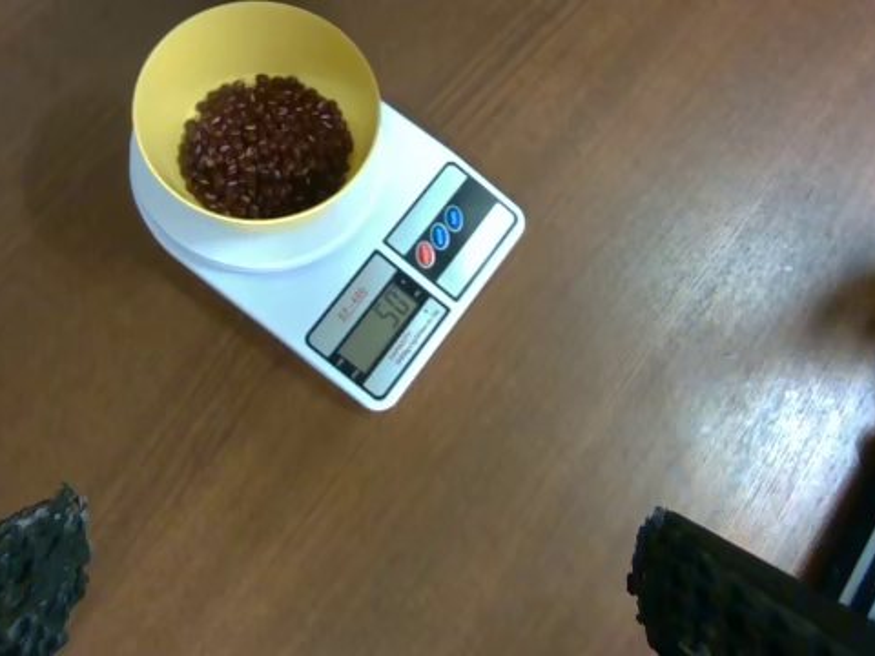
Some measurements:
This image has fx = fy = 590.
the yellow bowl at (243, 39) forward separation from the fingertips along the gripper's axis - 28.0 centimeters.
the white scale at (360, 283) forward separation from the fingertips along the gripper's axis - 24.3 centimeters.
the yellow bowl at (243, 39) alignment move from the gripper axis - 6.8 centimeters left, 7.3 centimeters up.
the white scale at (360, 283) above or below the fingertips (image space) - Above.
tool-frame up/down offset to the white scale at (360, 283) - 5.3 centimeters down.
